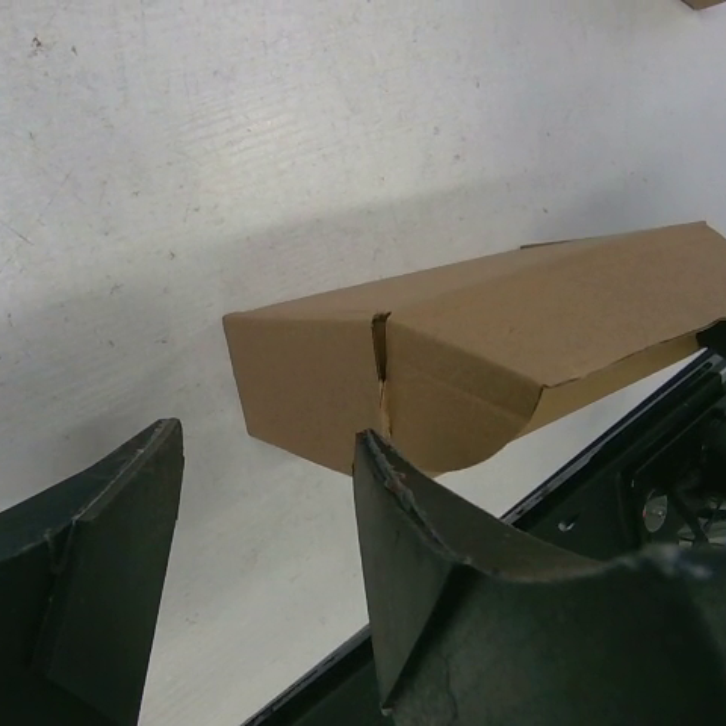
Operator: Should the hand be moved left or right to match up with the plain brown cardboard paper box located at column 456, row 359?
Robot: Right
Operator: How far does the arm still need to advance before the fingertips are even with the plain brown cardboard paper box located at column 456, row 359 in cm?
Robot: ~1.2 cm
